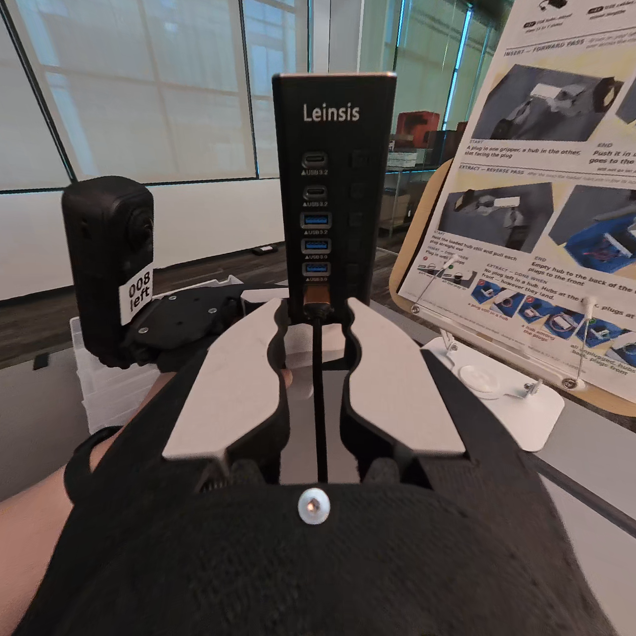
Range to point column 1, row 272? In cm, please.

194.5 cm

Need the closer of point column 613, row 609 and point column 357, row 266 to the camera.

point column 357, row 266

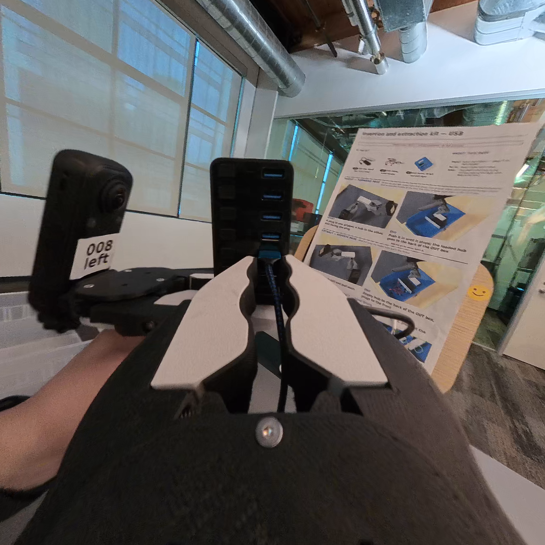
Range to point column 324, row 87? In cm, please.

279.8 cm

Need the closer of point column 324, row 233 and point column 278, row 274 to the camera.

point column 278, row 274

